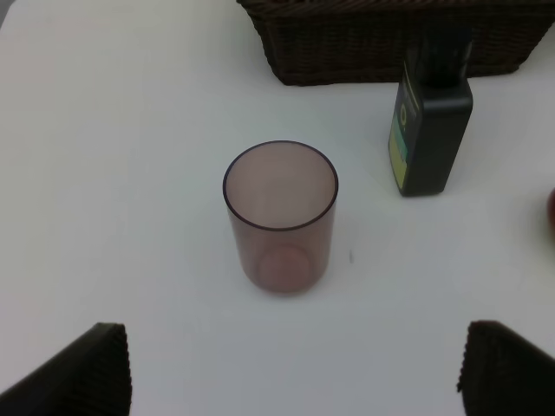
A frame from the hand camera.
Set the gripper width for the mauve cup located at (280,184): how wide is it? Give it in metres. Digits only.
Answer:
0.064
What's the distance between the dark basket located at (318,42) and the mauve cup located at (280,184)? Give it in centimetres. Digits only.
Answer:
17.5
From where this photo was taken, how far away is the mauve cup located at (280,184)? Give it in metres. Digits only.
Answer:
0.362
